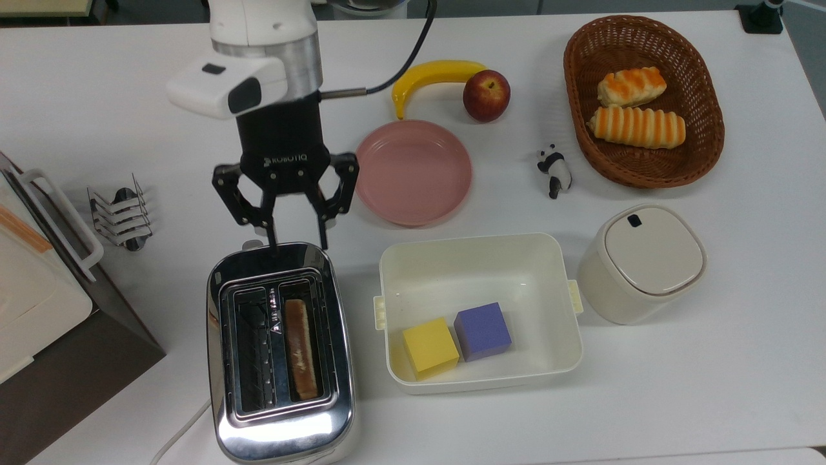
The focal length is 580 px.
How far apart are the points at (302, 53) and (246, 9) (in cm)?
5.3
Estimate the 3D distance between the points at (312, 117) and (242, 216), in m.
0.128
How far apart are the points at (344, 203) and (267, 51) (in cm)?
17.5
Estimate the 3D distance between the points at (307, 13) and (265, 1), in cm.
4.0
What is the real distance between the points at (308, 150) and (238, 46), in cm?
10.8
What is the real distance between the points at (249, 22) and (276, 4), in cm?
2.5
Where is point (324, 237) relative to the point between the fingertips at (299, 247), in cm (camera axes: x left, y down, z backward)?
-2.9, -1.0, 1.4
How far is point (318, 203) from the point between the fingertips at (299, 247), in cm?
6.7
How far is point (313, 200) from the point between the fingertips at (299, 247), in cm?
7.2
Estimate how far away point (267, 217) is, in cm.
57.1
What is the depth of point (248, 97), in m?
0.449
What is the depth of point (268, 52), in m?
0.452
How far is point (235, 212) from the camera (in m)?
0.561
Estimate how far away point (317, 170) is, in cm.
55.4
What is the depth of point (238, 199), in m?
0.553
